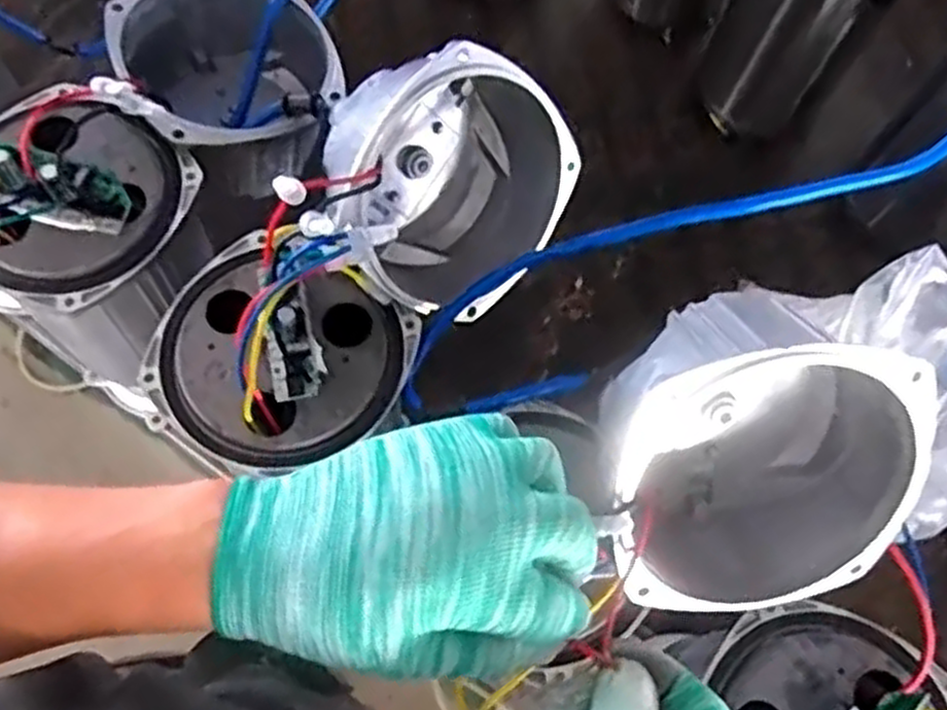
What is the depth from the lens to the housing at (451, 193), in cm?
45.9
